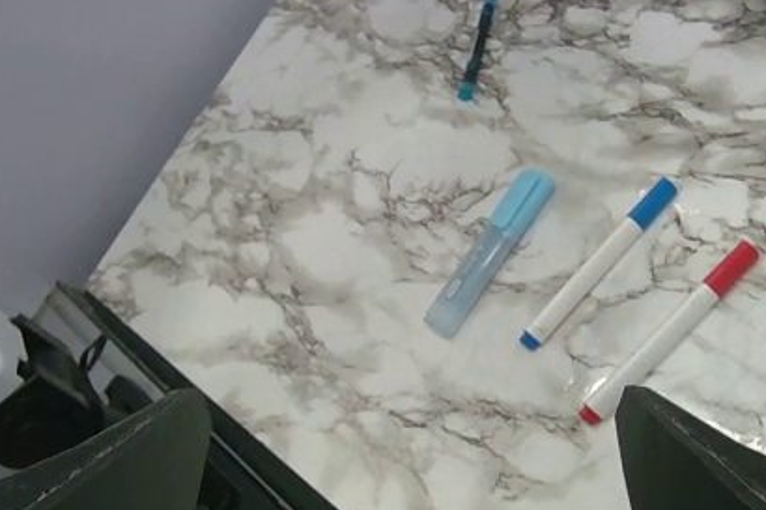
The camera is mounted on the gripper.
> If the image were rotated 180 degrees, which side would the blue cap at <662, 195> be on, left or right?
left
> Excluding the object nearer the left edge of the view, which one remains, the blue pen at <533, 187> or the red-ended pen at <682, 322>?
the red-ended pen
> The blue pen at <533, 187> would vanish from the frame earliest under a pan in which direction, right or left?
left
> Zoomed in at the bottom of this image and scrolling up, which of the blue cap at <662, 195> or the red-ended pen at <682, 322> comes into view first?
the red-ended pen
